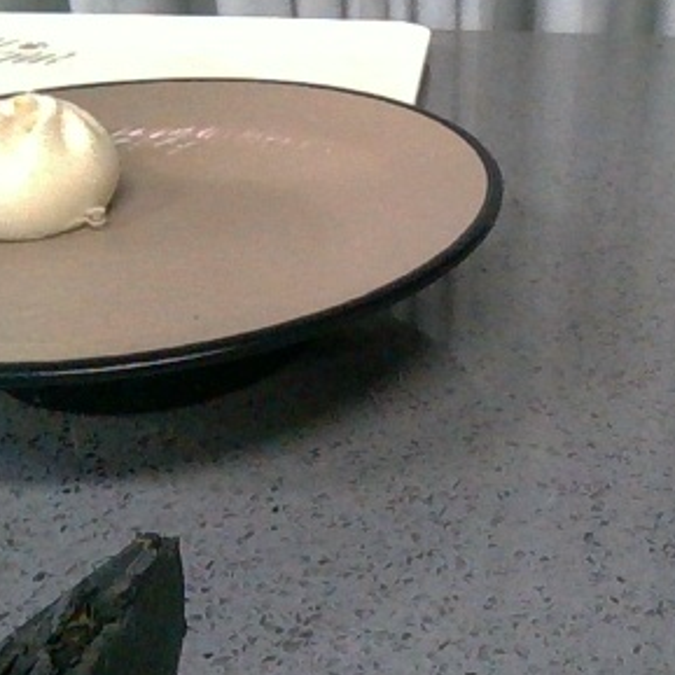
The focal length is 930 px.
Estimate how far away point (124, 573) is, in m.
0.089
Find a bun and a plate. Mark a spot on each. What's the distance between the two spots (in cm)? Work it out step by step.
Bun: at (19, 169), depth ≈ 28.0 cm
Plate: at (307, 251), depth ≈ 29.4 cm
Gap across the image ≈ 8.8 cm
Depth gap = 29.4 - 28.0 = 1.4 cm
Distance = √(gap across the image² + depth gap²) = √(8.8² + 1.4²) = 8.9 cm
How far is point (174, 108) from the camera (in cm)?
36.2
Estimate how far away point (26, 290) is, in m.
0.275
